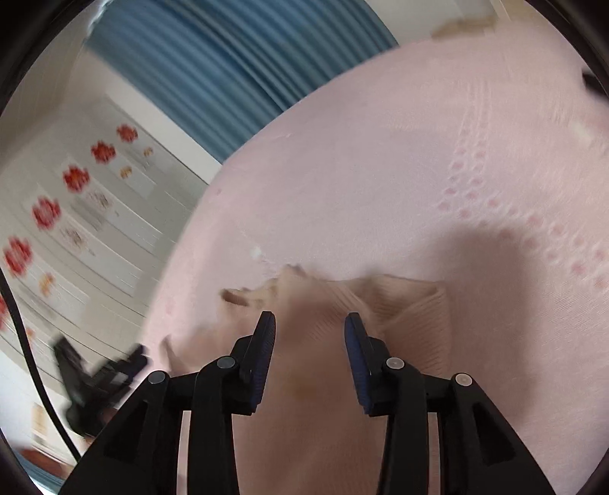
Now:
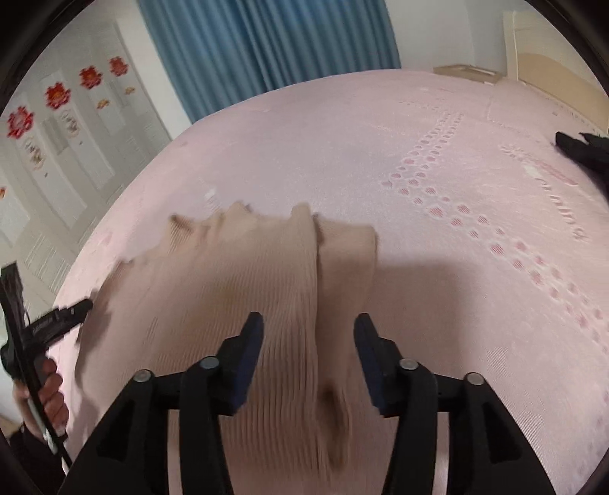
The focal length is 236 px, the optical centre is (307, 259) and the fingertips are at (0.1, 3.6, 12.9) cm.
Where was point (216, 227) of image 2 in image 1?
[270, 300]
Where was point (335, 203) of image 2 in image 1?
[393, 245]
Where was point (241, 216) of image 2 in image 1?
[295, 284]
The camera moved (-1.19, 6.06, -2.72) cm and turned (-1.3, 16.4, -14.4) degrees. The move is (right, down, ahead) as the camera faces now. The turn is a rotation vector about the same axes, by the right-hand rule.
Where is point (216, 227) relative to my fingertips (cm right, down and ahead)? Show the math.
In image 1: (270, 300)
Lens distortion: small
Without the rotation = (270, 300) rotated by (1.3, -16.4, 14.4) degrees = (187, 278)
Disparity in y = 278 − 227 = 51 px
Pixels from centre = 278 − 259 = 19 px
Depth = (focal length × move down − pixels from centre × move ahead) ÷ disparity = (236 × 6.06 − 19 × (-2.72)) ÷ 51 = (1430.16 − (-51.68)) ÷ 51 = 1481.84 ÷ 51 = 29.1 cm
Right of the camera ≈ -12.0 cm
Down from the camera ≈ -4.1 cm
From the fingertips = (right, down, depth) − fingertips = (-12.0, -4.1, 29.1) − (0.1, 3.6, 12.9) = (-12.1, -7.7, 16.2) cm
If I closed now, would that point be between the fingertips? no
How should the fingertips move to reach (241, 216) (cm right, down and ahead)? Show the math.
In image 1: (295, 284)
Lens distortion: small
Without the rotation = (295, 284) rotated by (1.3, -16.4, 14.4) degrees = (219, 267)
Disparity in y = 267 − 216 = 51 px
Pixels from centre = 267 − 259 = 8 px
Depth = (focal length × move down − pixels from centre × move ahead) ÷ disparity = (236 × 6.06 − 8 × (-2.72)) ÷ 51 = (1430.16 − (-21.76)) ÷ 51 = 1451.92 ÷ 51 = 28.5 cm
Right of the camera ≈ -8.4 cm
Down from the camera ≈ -5.4 cm
From the fingertips = (right, down, depth) − fingertips = (-8.4, -5.4, 28.5) − (0.1, 3.6, 12.9) = (-8.5, -9.0, 15.6) cm
If I closed now, would that point be between the fingertips? no
